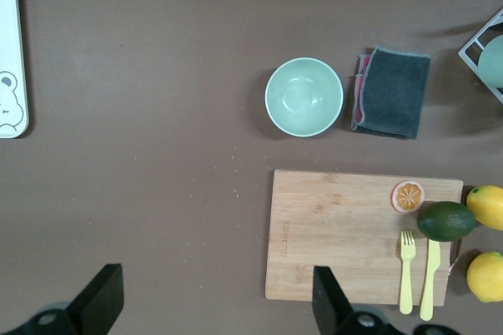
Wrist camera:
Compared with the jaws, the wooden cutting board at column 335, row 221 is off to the right.
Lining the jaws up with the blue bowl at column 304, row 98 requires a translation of 4.6 inches right and 4.4 inches up.
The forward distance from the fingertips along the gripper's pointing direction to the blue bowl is 15.1 inches.
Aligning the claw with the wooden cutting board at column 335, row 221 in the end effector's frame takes 7.0 inches right and 3.9 inches down.
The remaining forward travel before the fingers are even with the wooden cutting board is 15.2 inches.
